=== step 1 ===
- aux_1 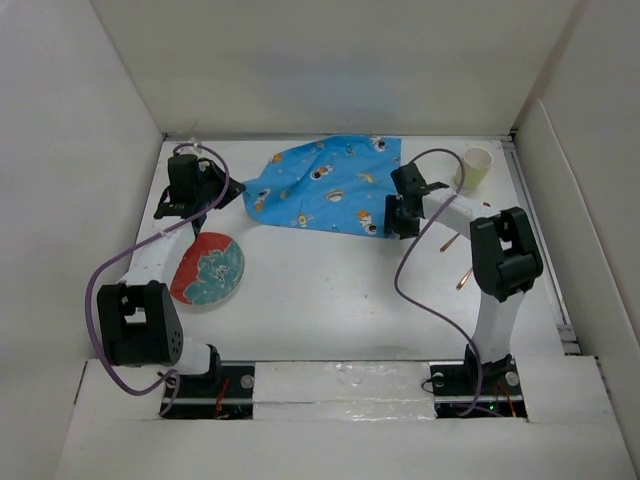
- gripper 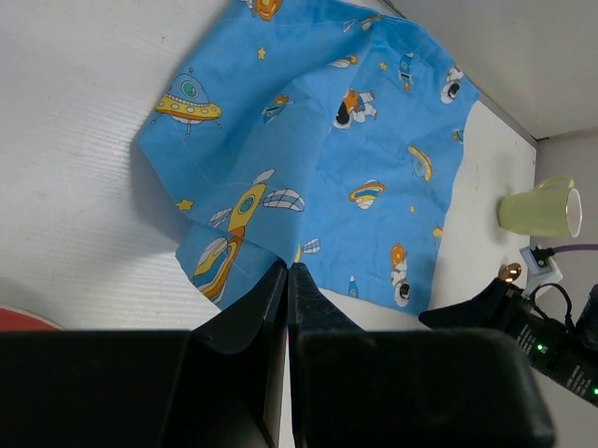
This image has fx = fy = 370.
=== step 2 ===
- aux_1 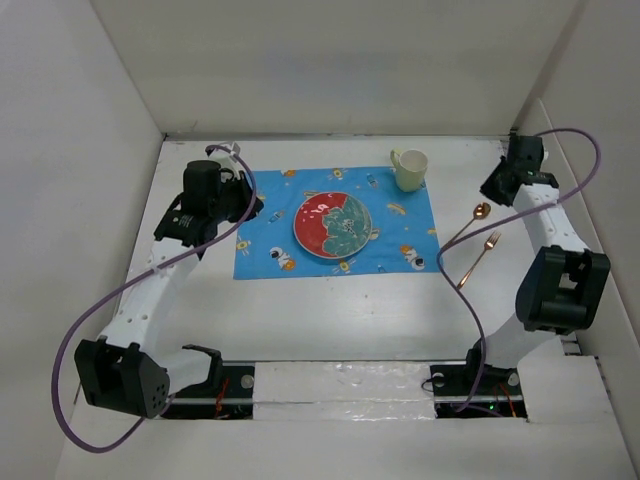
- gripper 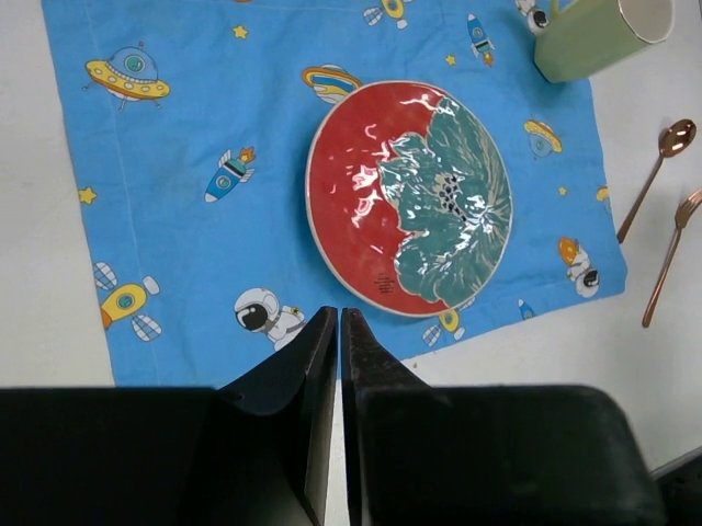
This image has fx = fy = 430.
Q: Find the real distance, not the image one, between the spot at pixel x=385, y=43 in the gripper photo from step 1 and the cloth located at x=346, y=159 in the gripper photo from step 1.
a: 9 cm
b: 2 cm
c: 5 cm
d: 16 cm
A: d
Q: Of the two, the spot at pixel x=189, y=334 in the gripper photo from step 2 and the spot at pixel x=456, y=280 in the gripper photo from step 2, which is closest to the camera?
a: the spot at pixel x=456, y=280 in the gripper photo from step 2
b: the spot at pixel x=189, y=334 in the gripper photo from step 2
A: b
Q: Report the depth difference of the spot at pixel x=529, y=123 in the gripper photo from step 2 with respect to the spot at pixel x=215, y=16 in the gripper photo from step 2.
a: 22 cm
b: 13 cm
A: b
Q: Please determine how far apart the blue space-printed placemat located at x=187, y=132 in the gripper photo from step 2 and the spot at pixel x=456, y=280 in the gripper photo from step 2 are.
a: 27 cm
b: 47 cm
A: a
